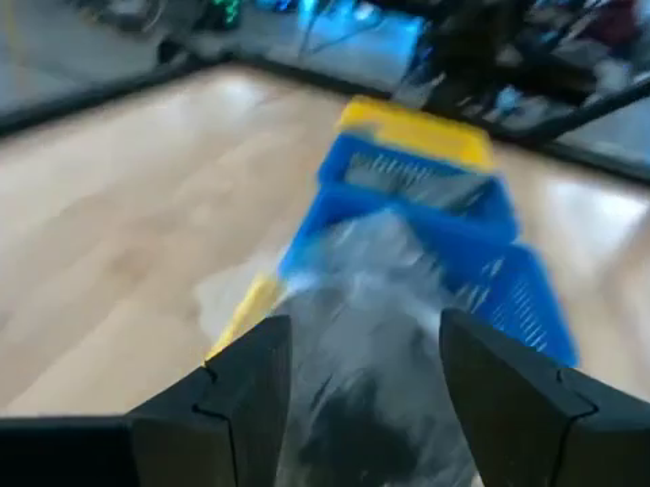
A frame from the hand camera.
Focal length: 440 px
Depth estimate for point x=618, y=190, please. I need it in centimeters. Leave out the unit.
60.0

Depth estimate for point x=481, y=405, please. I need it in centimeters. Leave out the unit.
8.3

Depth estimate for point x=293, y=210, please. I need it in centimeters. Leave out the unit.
38.5

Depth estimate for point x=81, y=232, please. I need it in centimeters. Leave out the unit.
30.6

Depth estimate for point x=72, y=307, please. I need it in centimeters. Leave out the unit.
25.0

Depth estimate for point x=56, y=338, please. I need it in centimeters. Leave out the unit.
23.1

